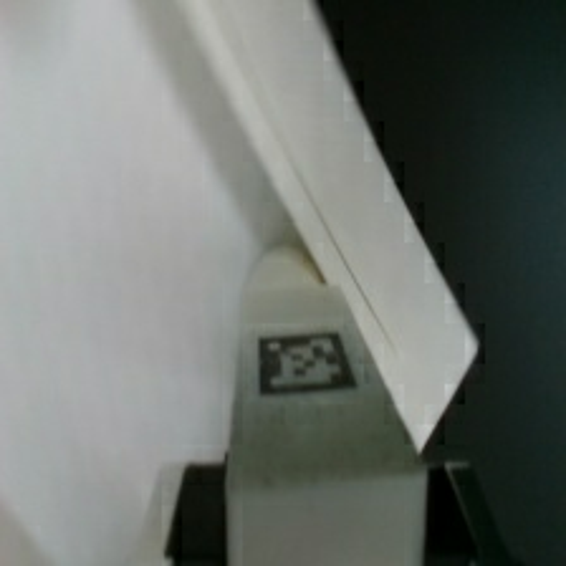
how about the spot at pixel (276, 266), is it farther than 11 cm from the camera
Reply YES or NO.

YES

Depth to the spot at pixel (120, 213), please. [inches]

5.7 in

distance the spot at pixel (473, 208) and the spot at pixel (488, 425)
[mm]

54 mm

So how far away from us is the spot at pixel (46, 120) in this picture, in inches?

5.5 in

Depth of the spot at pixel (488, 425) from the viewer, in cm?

17.0 cm

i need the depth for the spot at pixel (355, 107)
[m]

0.122 m

